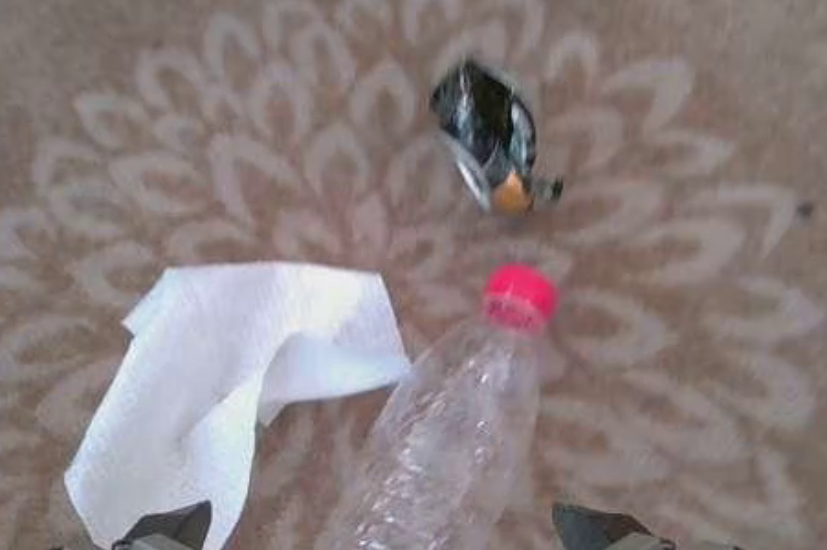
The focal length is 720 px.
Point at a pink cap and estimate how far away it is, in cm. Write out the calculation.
Pixel: (518, 292)
Endpoints: (485, 296), (556, 296)
Size in pixels = 556 - 485 = 71 px
Actual size ≈ 3.1 cm
Distance from the camera = focal length * actual size / size in pixels = 720 * 3.1 / 71 = 31.4 cm
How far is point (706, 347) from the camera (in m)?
0.339
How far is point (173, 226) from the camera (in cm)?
39.4
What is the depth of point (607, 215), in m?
0.370
